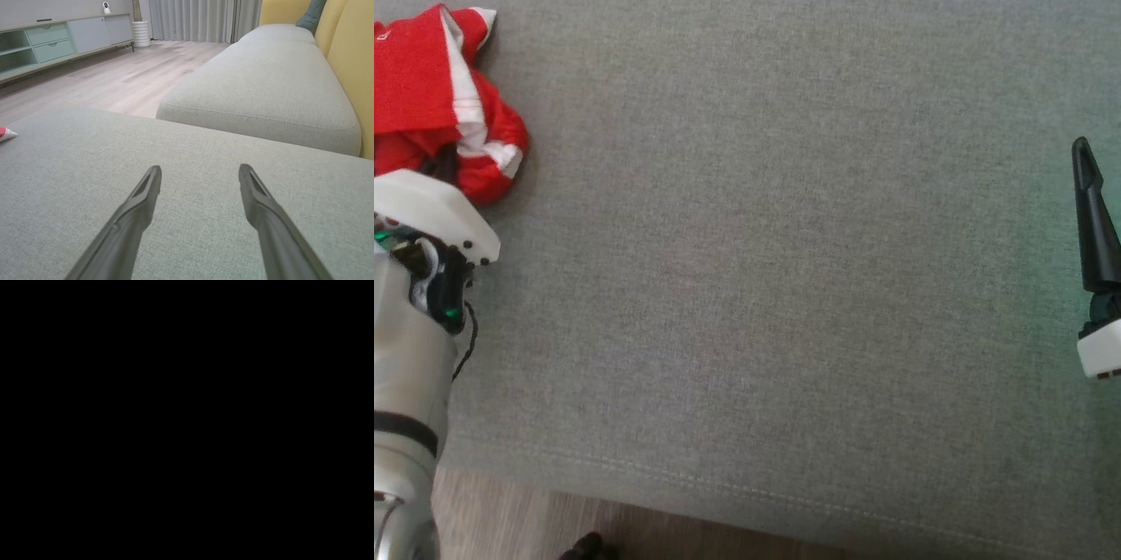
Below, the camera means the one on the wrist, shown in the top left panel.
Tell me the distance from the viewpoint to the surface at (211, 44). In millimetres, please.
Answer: 3331mm
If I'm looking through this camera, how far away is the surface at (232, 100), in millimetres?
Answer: 531mm
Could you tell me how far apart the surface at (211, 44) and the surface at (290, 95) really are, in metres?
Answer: 3.184m
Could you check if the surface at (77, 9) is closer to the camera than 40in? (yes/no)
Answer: no
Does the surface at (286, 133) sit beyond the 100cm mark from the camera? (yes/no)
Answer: no
